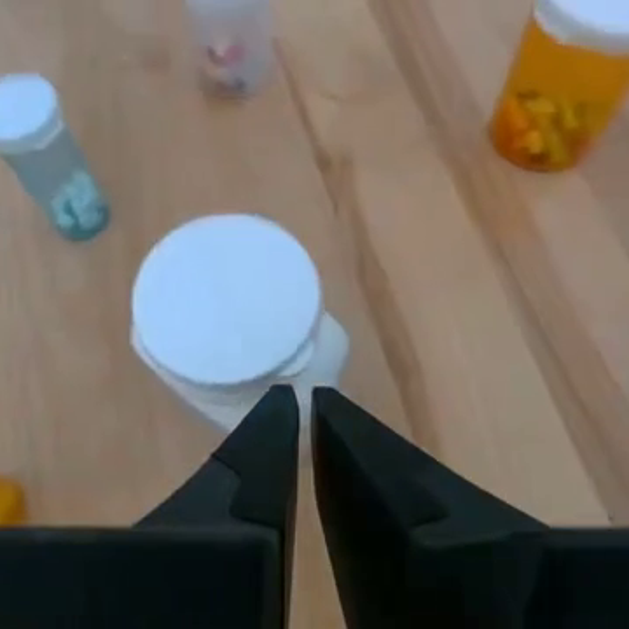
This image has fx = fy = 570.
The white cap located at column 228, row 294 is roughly thirty-eight millimetres across.
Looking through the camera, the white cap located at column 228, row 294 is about one hundred fifteen millimetres away.
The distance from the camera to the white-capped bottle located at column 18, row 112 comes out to one hundred sixty-nine millimetres.
